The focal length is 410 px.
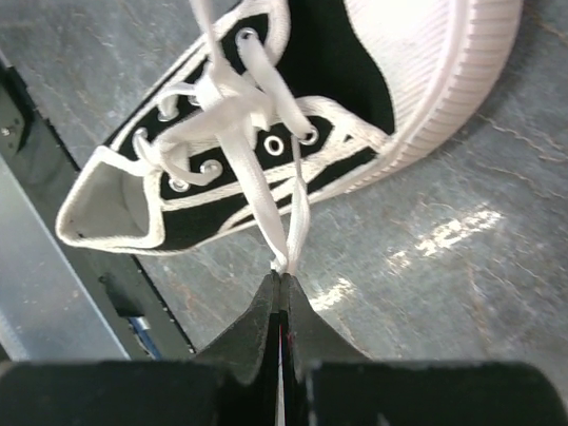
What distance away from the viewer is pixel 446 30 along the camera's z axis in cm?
13.2

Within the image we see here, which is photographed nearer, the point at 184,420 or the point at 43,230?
the point at 184,420

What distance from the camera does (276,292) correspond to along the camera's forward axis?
4.88 inches

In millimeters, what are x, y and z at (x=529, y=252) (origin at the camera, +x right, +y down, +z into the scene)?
(105, 17, 174)

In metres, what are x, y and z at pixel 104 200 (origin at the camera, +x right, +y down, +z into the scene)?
(-0.110, -0.007, 0.254)

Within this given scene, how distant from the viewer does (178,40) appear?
254 mm

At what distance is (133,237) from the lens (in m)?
0.218

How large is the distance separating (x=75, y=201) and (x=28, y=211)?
301mm

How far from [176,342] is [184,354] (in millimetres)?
14

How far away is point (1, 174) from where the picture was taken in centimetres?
48.3

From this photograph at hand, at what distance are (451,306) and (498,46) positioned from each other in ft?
0.399

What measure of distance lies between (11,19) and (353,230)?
35.4 cm

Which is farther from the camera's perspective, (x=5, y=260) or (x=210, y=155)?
(x=5, y=260)

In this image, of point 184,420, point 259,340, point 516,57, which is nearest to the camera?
point 184,420

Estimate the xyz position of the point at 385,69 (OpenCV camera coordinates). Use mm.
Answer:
(36, -51, 148)

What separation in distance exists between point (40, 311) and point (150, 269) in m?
0.316

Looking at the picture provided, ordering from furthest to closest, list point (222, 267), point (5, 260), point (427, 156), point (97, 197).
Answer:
1. point (5, 260)
2. point (222, 267)
3. point (97, 197)
4. point (427, 156)

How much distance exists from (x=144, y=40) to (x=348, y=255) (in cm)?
19.0

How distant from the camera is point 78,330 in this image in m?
0.504

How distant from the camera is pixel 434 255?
0.654ft

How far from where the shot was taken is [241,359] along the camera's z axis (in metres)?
0.076

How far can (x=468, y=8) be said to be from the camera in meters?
0.128

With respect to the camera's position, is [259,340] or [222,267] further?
[222,267]
